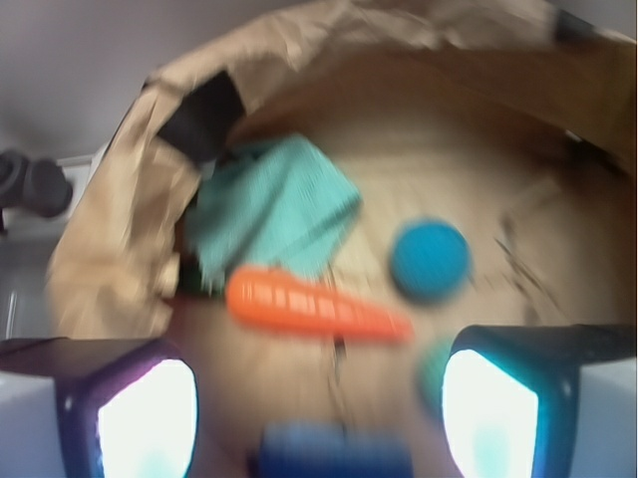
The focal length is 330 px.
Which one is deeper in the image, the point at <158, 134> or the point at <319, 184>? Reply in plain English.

Farther: the point at <319, 184>

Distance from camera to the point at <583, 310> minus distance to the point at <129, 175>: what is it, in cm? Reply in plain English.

By about 6.3 cm.

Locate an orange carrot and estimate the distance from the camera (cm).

<315, 308>, 16.8 cm

